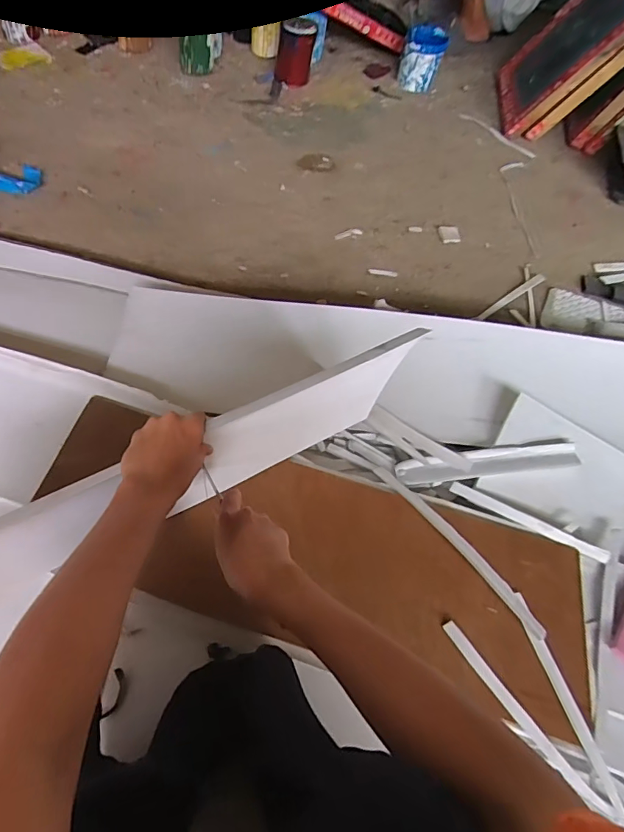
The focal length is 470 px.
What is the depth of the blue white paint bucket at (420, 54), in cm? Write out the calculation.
Edge pixels: (431, 24), (414, 93)
True span ≈ 21.2 cm
Span in pixels = √((431 - 414)² + (93 - 24)²) = 71 px
Depth = focal length · true span / span in pixels = 470 · 21.2 / 71 = 140.3 cm
